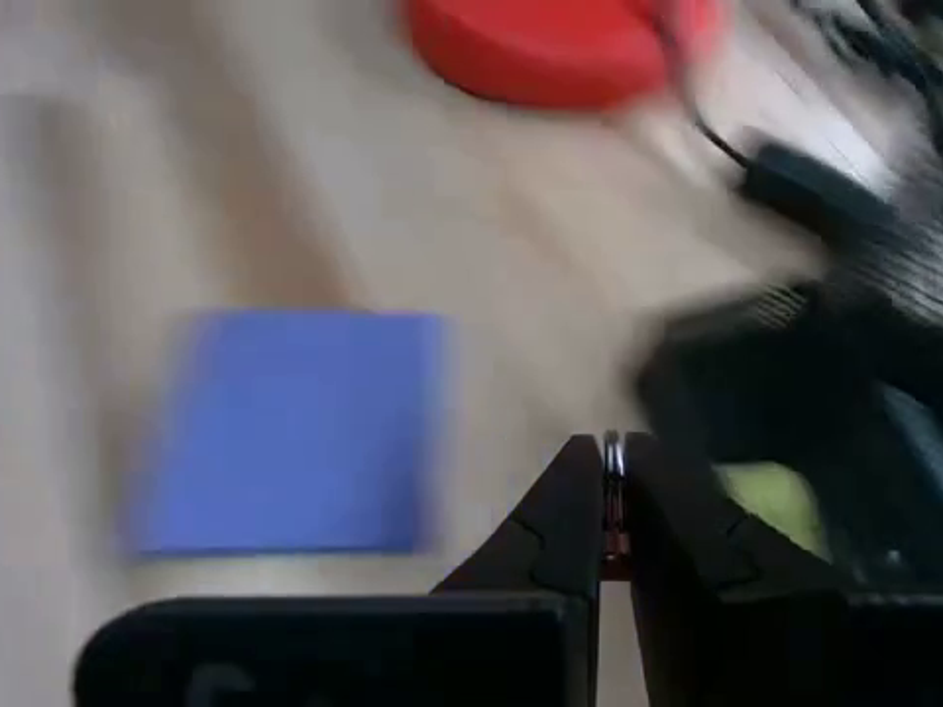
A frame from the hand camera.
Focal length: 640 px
Give me the range from the camera to the purple notepad. Use mm. No need to be exact. Just the number.
184
To grasp the purple notepad, what opening width is needed? Use mm. No need to be exact. Just the number.
79
